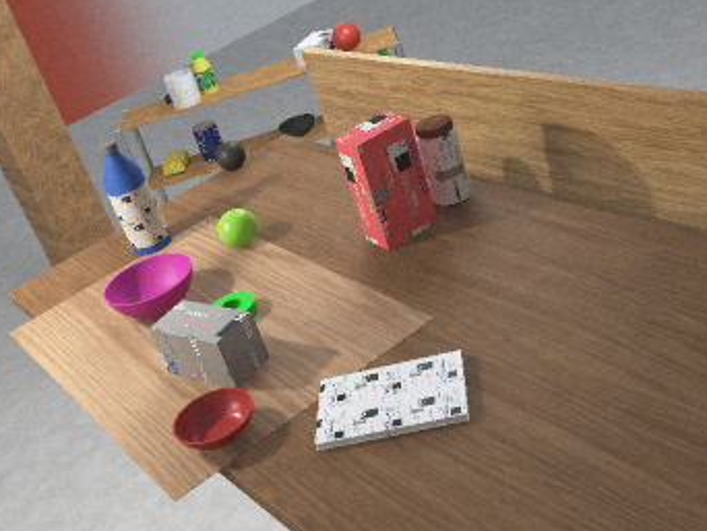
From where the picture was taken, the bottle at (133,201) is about 5.2ft away.
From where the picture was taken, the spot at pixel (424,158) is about 4.7ft away.
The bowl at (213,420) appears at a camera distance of 3.8ft.
